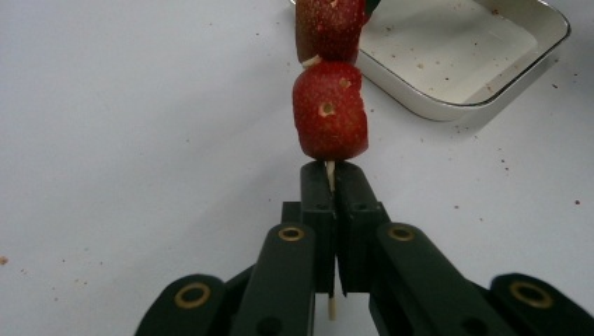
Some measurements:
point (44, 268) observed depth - 113 mm.
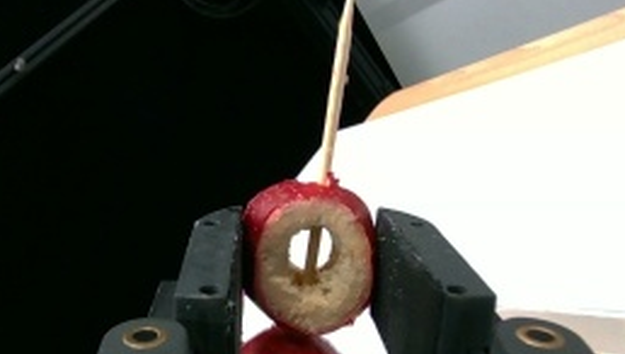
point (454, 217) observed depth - 348 mm.
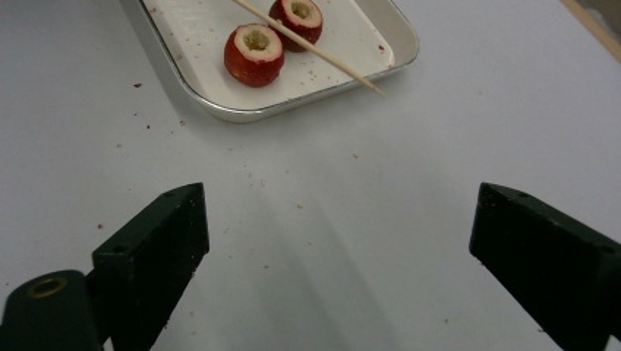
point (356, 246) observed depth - 152 mm.
